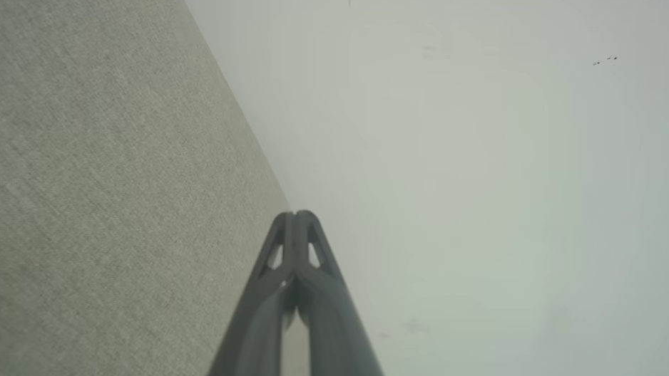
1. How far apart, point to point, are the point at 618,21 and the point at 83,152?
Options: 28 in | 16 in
28 in
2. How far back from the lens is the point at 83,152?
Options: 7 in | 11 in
7 in
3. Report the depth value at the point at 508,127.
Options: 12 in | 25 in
25 in
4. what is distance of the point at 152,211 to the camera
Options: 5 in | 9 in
9 in
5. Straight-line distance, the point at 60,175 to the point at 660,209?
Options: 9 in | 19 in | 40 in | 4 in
40 in
